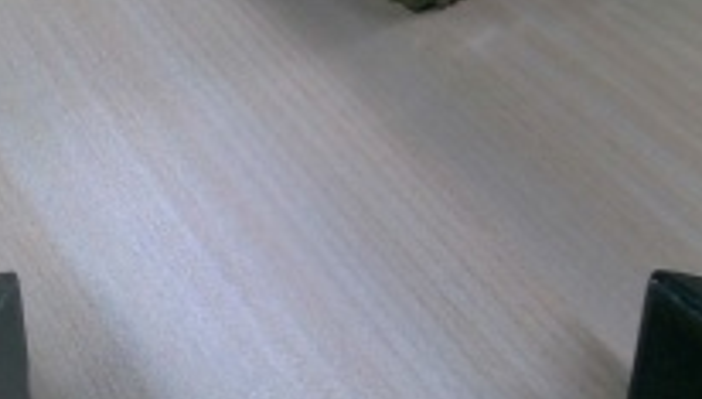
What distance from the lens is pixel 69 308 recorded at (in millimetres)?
104

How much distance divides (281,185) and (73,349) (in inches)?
1.61

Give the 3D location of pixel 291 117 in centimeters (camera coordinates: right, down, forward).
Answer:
(-1.0, -1.4, 12.7)

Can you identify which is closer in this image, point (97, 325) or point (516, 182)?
point (97, 325)

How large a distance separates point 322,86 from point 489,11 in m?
0.036

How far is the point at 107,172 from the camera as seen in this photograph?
0.118 meters

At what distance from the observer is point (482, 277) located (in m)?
0.113

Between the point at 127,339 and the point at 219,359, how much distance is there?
1.4 cm

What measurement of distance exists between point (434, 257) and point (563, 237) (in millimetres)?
21

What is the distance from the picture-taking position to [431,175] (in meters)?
0.122

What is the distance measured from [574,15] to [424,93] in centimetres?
3.5

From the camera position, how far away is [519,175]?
124 mm

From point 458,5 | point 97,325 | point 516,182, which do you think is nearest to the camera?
point 97,325

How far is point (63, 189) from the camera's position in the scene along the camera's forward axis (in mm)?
115

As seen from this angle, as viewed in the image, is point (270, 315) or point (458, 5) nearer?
point (270, 315)

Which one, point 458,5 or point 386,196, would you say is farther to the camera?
point 458,5

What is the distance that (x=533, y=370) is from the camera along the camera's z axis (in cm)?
10.5

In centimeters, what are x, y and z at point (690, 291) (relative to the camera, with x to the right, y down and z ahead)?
(3.5, 1.0, 8.2)

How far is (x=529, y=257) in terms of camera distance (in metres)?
0.115

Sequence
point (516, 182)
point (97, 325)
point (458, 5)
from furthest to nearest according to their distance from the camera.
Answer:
point (458, 5), point (516, 182), point (97, 325)

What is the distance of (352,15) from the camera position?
0.462 ft

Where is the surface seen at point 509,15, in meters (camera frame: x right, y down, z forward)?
(0.028, -0.033, 0.144)
